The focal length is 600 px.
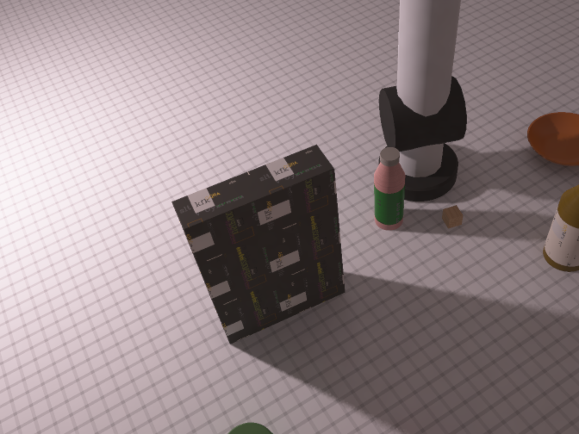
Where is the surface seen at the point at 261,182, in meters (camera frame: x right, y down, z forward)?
(-0.035, -0.042, 0.739)

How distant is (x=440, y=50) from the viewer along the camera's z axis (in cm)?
84.8

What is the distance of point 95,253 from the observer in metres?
1.07

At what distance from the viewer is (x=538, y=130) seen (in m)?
1.12

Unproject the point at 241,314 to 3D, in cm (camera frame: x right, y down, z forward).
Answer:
(-7.0, 14.4, 87.7)

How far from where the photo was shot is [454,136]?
97.1 cm

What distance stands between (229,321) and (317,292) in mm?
143

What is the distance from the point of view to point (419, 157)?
1.01 m

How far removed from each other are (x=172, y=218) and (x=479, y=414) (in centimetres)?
61.8

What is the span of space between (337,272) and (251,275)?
0.498 feet

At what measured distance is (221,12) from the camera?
5.060ft

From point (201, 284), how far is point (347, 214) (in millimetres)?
283

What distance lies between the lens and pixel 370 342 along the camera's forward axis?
0.90 meters

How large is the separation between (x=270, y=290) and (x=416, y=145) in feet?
1.12

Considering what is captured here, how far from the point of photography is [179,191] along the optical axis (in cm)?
114.5

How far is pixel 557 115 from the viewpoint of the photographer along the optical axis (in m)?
1.12

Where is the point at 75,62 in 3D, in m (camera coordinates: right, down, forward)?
(-0.525, -0.379, 1.471)

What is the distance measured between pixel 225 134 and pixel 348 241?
381 millimetres
